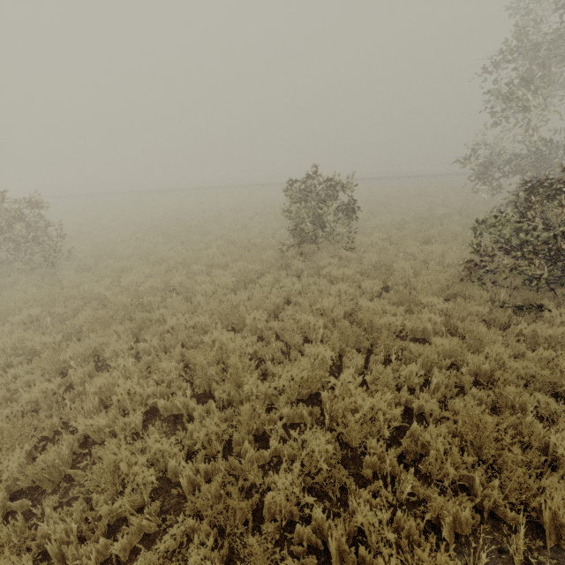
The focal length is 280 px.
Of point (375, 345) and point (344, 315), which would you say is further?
point (344, 315)

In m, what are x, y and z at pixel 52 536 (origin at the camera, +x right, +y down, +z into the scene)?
(-2.34, 2.59, 2.88)

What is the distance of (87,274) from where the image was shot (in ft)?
32.9

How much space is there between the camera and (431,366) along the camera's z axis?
523cm

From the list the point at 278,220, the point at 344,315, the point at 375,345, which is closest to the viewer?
the point at 375,345

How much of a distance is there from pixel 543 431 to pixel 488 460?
91 centimetres

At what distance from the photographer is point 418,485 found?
330 centimetres

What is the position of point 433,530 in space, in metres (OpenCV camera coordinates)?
(1.63, 2.69, 3.07)

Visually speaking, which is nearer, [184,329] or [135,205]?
[184,329]

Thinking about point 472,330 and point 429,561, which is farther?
point 472,330

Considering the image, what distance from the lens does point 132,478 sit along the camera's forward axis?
339cm

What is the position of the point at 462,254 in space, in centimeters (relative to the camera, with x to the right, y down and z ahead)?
(608, -94, 955)

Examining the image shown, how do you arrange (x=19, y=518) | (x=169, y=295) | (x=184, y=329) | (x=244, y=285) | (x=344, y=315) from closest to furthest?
1. (x=19, y=518)
2. (x=184, y=329)
3. (x=344, y=315)
4. (x=169, y=295)
5. (x=244, y=285)

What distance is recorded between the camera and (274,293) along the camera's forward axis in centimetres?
787

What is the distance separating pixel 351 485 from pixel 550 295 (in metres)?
7.11

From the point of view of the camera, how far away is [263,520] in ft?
10.6

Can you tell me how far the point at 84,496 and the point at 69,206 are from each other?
101 feet

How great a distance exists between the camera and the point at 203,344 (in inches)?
230

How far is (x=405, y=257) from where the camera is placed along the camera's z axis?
10.2 m

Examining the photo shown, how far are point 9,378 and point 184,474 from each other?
4.32 m

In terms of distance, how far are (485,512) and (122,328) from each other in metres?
7.02
